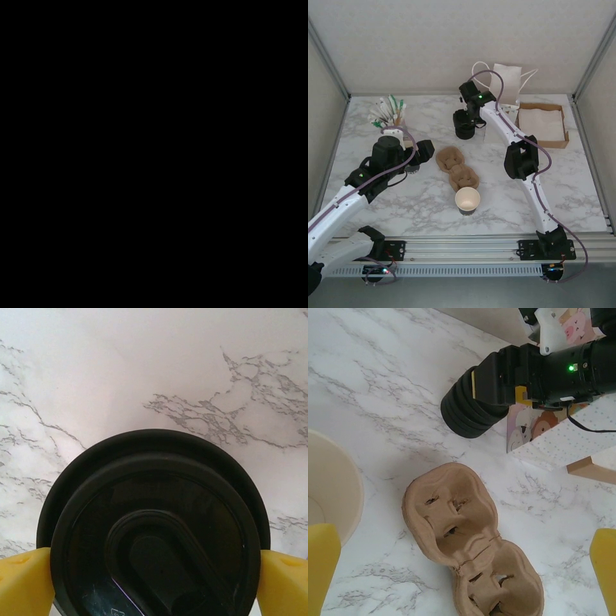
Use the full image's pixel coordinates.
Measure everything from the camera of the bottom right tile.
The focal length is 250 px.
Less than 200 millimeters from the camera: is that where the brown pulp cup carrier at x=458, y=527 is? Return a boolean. false
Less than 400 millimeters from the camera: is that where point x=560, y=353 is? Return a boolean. true
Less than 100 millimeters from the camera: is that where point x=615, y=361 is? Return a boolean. false
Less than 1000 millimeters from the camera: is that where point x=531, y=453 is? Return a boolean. true
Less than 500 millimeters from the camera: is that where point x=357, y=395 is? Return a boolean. true
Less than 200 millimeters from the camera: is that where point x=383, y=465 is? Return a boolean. false
